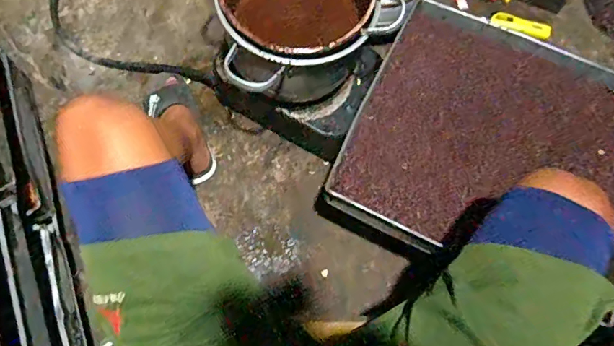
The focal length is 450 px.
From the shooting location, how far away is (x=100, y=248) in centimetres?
44.0

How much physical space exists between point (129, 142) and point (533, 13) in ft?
3.52

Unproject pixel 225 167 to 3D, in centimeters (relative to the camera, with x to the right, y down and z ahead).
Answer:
(-17.2, -1.3, 94.6)

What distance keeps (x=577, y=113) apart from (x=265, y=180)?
0.60 metres

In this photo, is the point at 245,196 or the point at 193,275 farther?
the point at 245,196

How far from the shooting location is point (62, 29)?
1060 mm

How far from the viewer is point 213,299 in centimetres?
48.1

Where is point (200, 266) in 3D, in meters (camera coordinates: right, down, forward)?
(-0.114, 0.099, 0.481)

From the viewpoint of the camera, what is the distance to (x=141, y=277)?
44.9cm

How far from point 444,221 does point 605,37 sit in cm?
75.1

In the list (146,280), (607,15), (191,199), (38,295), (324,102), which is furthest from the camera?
(607,15)

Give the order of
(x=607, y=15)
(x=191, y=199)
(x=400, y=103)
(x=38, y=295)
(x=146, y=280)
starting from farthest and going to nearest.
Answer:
(x=607, y=15) > (x=400, y=103) > (x=38, y=295) > (x=191, y=199) > (x=146, y=280)

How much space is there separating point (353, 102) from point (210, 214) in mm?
368

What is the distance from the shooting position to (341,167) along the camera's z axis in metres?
0.75

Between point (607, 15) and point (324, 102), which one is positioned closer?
point (324, 102)

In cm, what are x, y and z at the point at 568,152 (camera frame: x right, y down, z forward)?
(46.5, -3.8, 80.4)

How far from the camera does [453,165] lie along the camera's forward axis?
31.03 inches

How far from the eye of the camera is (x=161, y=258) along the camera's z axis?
18.14 inches

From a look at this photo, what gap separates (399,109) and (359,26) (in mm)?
176

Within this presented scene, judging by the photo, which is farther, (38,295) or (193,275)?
(38,295)

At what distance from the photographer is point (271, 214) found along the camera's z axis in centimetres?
93.2

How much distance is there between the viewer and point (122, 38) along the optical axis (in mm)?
1057

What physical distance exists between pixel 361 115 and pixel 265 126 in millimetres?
272
